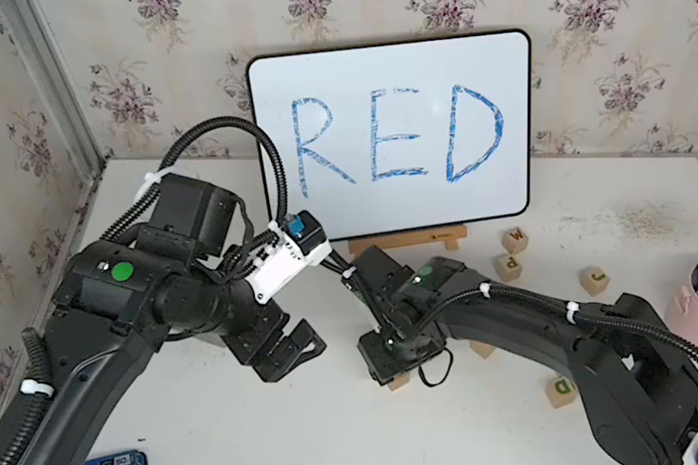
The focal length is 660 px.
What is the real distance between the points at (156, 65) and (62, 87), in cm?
15.8
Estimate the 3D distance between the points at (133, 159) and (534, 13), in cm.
76.8
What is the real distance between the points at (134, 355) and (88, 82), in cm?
81.0
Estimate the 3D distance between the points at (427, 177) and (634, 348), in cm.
49.9
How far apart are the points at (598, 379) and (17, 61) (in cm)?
97.2
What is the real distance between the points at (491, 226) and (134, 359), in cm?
71.1
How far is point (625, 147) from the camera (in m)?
1.269
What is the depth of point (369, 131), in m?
0.982
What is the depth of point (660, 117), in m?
1.221
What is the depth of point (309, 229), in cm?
62.9
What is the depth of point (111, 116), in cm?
118.1
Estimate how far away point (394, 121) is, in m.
0.979
